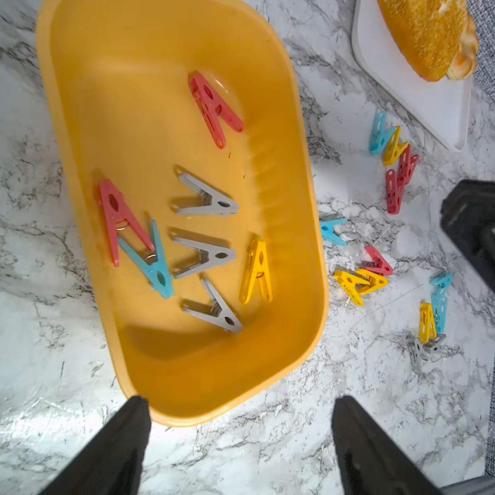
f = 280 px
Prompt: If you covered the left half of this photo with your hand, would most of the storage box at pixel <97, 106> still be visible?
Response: no

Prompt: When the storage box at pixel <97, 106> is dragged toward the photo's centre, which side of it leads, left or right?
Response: right

